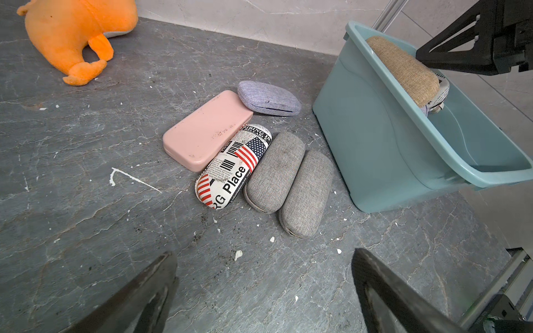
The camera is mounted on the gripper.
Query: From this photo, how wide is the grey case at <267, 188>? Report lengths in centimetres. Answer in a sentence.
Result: I'd put it at 5.9 centimeters.
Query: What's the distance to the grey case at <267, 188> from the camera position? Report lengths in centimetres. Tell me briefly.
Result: 26.7 centimeters, roughly.
